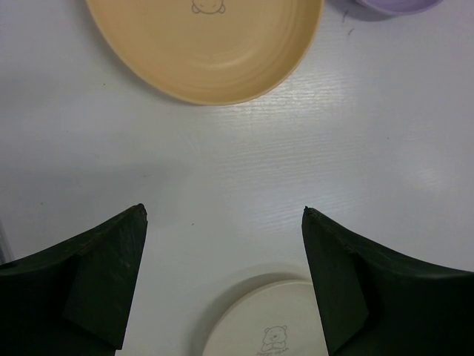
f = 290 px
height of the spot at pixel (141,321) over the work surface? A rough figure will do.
0cm
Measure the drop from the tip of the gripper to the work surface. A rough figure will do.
15cm
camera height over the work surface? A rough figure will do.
28cm
